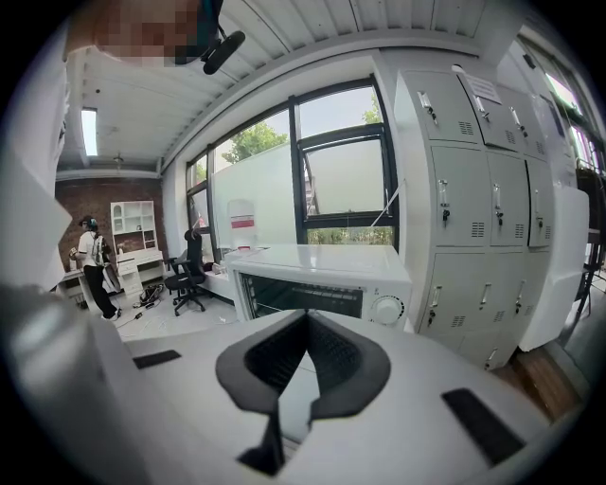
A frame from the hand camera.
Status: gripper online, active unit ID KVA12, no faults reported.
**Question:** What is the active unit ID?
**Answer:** It is KVA12.

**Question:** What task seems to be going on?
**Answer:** The gripper seems to be approaching or working near a white countertop oven.

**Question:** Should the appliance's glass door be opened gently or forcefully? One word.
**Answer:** Gently

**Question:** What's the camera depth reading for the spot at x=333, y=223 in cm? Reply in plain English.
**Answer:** The estimated depth of the spot at x=333, y=223 from the camera is 138 cm.

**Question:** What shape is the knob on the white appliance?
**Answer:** The knob is round.

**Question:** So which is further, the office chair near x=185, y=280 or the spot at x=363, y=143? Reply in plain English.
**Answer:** Given the office chair near x=185, y=280 and the spot at x=363, y=143, the farther one from the lens is the office chair near x=185, y=280.

